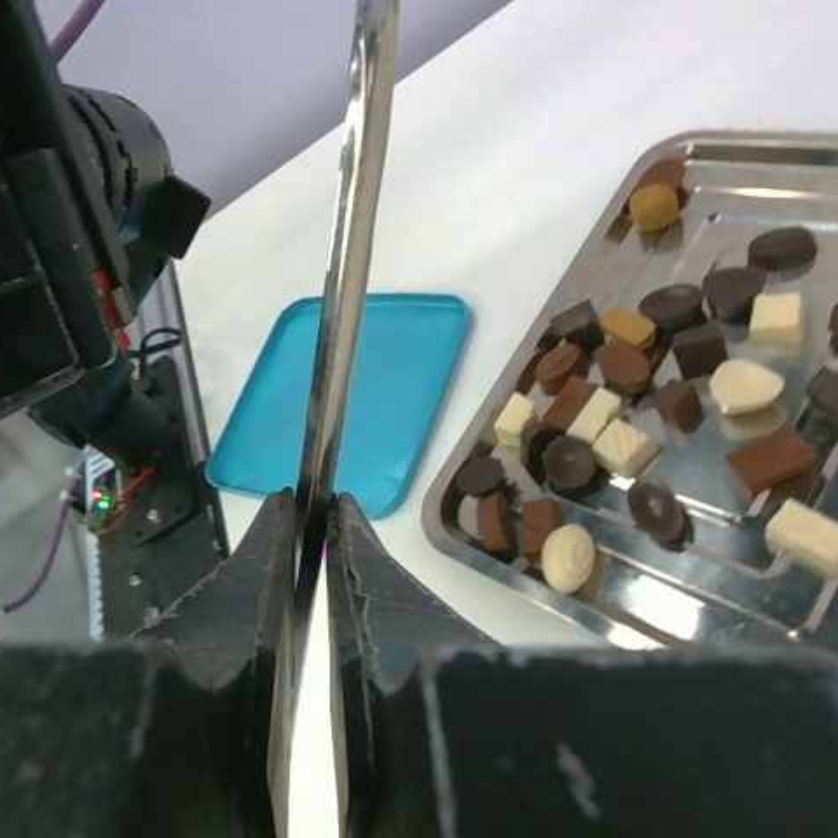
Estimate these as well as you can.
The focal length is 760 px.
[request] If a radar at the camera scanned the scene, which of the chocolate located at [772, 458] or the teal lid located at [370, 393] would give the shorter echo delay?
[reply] the chocolate
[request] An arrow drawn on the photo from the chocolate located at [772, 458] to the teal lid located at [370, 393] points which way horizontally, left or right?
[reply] left
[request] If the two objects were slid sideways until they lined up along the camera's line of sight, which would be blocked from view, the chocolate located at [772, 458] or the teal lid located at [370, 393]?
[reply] the teal lid
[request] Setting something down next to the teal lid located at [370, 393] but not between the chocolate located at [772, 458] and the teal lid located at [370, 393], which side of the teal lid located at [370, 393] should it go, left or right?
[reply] left
